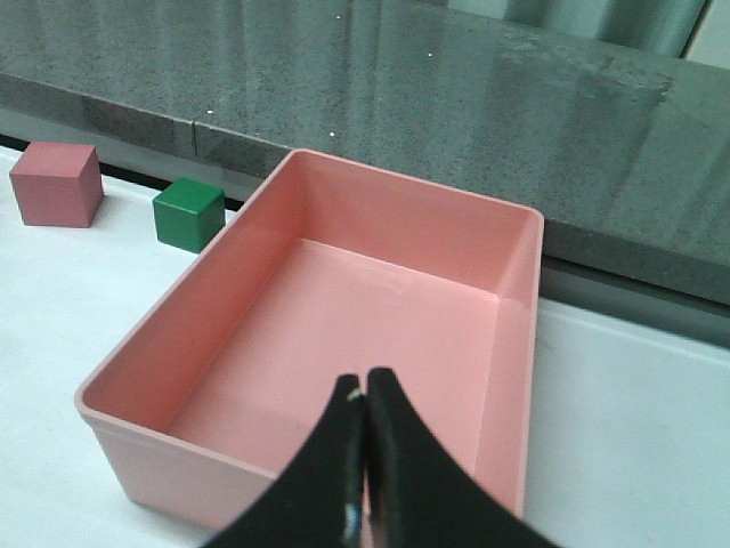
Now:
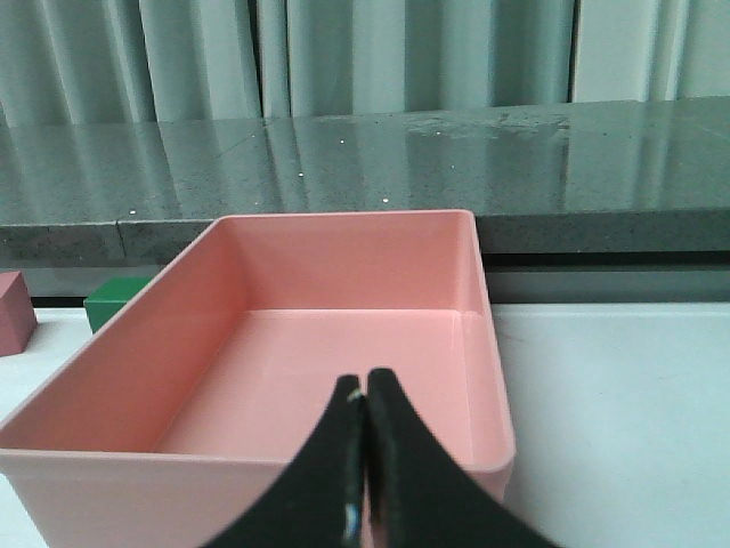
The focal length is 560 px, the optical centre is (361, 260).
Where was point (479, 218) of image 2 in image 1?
[548, 221]
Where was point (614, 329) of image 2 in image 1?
[638, 358]
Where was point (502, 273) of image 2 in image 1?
[551, 271]
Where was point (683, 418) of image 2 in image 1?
[670, 474]
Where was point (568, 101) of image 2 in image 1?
[682, 55]
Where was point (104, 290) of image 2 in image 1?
[171, 192]
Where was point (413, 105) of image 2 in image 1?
[514, 13]
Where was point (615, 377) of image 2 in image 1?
[623, 413]
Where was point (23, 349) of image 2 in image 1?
[90, 224]
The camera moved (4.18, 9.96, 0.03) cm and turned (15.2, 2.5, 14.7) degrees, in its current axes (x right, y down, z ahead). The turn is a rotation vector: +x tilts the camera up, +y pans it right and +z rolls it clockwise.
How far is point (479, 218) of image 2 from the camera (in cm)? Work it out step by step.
Same point in image 1: (548, 221)
Lens distortion: small
Without the rotation = (548, 221) rotated by (-15.2, -2.5, -14.7) degrees = (525, 326)
Shift in y = 326 - 218 = 108 px
Pixels from centre = 326 - 260 = 66 px
Depth = (focal length * move down - pixels from centre * move ahead) / shift = (560 * 9.96 - 66 * 0.03) / 108 = (5577.6 - 1.98) / 108 = 5575.62 / 108 = 51.6 cm
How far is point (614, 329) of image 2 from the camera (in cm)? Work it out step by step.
Same point in image 1: (638, 358)
Lens distortion: small
Without the rotation = (638, 358) rotated by (-15.2, -2.5, -14.7) degrees = (662, 439)
Shift in y = 439 - 329 = 110 px
Pixels from centre = 439 - 260 = 179 px
Depth = (focal length * move down - pixels from centre * move ahead) / shift = (560 * 9.96 - 179 * 0.03) / 110 = (5577.6 - 5.37) / 110 = 5572.23 / 110 = 50.7 cm
